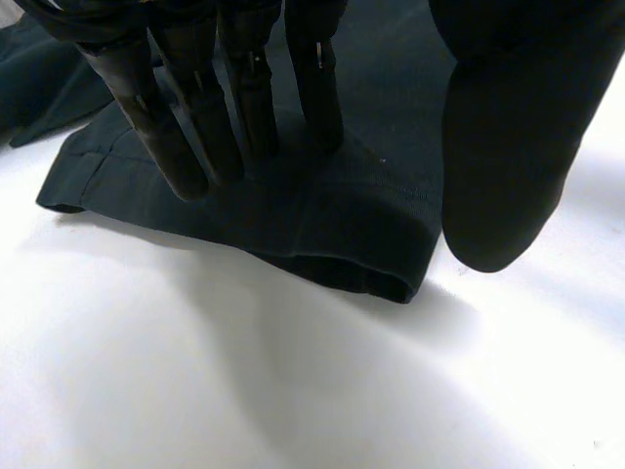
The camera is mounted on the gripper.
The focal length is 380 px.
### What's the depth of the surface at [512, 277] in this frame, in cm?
Depth: 17.2 cm.

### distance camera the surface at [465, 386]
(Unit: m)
0.153 m from the camera.

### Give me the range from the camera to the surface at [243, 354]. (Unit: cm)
17.9 cm.

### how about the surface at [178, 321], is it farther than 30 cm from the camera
no

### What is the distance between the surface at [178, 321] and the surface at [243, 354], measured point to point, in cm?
Approximately 4.2 cm.

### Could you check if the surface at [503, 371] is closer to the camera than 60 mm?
no

